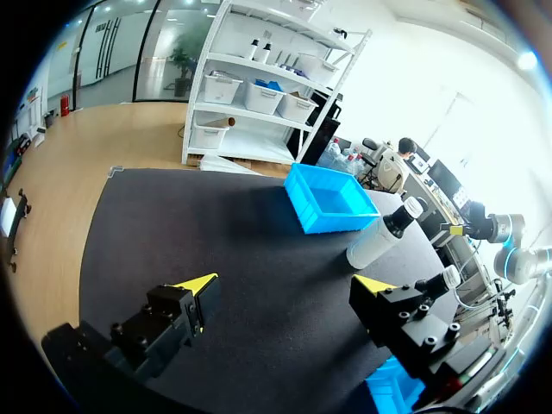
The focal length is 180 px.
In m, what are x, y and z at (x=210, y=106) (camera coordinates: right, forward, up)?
(-0.540, 1.102, 0.767)

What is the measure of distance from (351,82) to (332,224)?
2.116 metres

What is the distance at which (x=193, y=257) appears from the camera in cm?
25.9

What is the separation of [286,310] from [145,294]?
0.731 feet

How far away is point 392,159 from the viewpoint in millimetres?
1698

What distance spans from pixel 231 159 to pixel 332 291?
1538 millimetres

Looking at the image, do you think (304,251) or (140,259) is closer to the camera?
(140,259)

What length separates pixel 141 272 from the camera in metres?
0.199

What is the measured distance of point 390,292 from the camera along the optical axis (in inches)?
2.65

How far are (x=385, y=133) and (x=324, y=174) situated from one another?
98.01 inches

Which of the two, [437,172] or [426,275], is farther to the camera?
[437,172]

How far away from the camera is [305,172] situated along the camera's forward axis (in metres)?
0.470

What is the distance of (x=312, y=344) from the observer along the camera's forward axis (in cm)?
23.3

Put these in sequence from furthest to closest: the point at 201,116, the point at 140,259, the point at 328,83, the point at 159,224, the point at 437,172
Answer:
the point at 437,172, the point at 201,116, the point at 328,83, the point at 159,224, the point at 140,259

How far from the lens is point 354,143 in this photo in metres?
2.330

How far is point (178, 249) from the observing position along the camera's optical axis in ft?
0.839

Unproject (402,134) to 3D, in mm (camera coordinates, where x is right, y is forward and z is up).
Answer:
(1901, 2282, 1231)

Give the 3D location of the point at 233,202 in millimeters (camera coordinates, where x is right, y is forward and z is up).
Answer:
(-108, 375, 18)

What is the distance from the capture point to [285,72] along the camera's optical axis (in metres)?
1.068

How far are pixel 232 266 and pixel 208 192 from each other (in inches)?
6.78

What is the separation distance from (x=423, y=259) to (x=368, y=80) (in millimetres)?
2161

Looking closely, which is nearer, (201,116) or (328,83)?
(328,83)

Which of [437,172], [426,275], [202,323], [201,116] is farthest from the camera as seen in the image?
[437,172]
